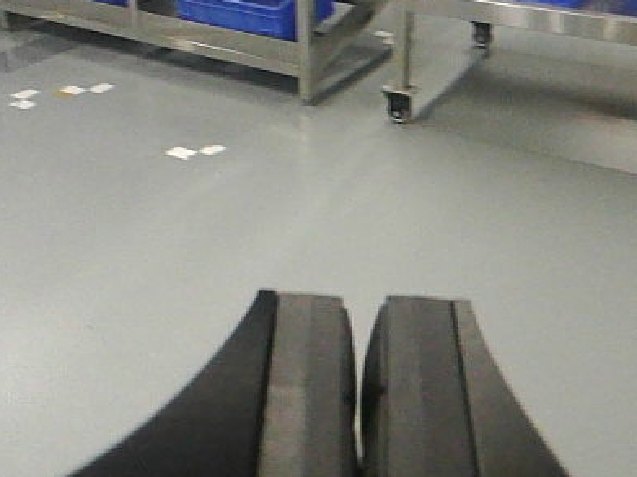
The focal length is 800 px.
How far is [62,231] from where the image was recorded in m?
1.783

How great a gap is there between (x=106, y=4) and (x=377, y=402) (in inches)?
107.00

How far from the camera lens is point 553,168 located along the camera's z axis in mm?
1991

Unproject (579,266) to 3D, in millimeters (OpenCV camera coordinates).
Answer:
(531, 56, 1647)

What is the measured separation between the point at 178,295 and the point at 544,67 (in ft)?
5.059

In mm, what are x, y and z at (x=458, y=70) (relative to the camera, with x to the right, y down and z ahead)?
(448, -537, 2540)

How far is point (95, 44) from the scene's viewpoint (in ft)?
9.187

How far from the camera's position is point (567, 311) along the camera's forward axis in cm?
153.1

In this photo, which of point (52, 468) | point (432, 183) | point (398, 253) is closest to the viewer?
point (52, 468)

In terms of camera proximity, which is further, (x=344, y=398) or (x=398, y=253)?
(x=398, y=253)

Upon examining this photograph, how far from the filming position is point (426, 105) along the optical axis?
2.320 metres

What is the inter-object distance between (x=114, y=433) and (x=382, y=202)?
2.706 ft

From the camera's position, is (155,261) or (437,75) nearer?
(155,261)

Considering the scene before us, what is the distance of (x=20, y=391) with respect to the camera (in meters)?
1.380

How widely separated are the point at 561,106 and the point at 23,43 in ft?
5.995

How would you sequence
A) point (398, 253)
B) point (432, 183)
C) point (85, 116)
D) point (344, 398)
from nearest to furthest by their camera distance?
point (344, 398) → point (398, 253) → point (432, 183) → point (85, 116)

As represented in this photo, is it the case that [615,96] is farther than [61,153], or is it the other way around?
[615,96]

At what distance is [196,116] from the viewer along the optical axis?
2277mm

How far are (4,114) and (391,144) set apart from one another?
1108 millimetres

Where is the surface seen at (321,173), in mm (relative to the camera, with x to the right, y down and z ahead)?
(8, -162, 1992)

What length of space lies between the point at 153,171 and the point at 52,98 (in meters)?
0.603

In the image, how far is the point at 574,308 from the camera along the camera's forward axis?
1535mm

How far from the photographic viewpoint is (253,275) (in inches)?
64.42
